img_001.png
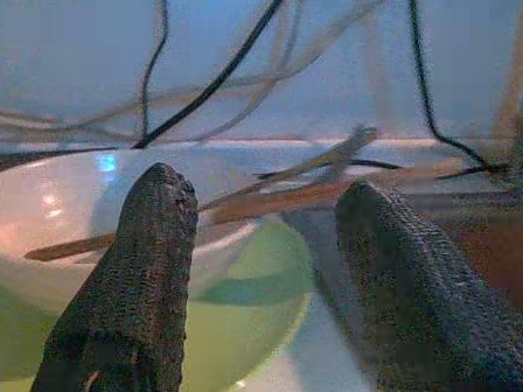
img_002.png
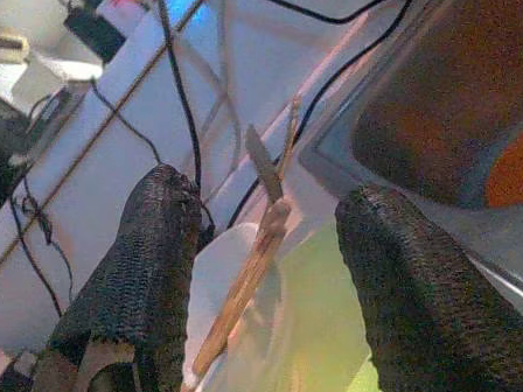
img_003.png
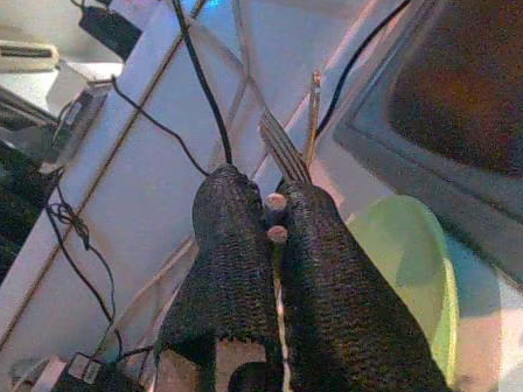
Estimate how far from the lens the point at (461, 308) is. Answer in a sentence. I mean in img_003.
The point at (461, 308) appears at a camera distance of 19.9 centimeters.
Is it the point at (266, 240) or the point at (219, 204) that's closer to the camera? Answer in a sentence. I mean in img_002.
Comparing how far the point at (266, 240) and the point at (219, 204) are from the camera, the nearer is the point at (266, 240).
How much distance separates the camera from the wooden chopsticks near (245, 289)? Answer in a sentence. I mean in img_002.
The camera sees the wooden chopsticks near (245, 289) at a depth of 20.3 centimeters.
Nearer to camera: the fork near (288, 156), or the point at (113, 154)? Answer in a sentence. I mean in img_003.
Out of the fork near (288, 156) and the point at (113, 154), closest to the camera is the fork near (288, 156).
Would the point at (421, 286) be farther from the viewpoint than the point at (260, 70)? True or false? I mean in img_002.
False
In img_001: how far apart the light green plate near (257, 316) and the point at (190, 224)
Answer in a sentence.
A string stretched from the light green plate near (257, 316) to the point at (190, 224) would measure 17.8 centimeters.
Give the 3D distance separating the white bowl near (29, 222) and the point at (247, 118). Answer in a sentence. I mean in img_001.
As the crow flies, the white bowl near (29, 222) to the point at (247, 118) is 25.0 centimeters.
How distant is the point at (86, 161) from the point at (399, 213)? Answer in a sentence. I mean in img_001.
The direct distance between the point at (399, 213) and the point at (86, 161) works out to 26.2 centimeters.
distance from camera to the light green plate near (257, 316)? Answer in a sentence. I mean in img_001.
Looking through the camera, the light green plate near (257, 316) is about 26.5 centimeters away.
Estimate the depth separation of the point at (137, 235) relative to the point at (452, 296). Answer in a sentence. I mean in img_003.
Measured from the camera, the point at (137, 235) sits behind the point at (452, 296) by 40.1 centimeters.
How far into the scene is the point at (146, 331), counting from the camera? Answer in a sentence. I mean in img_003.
The picture puts the point at (146, 331) at a depth of 63.1 centimeters.
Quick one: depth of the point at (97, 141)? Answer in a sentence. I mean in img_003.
The distance between the lens and the point at (97, 141) is 54.7 centimeters.
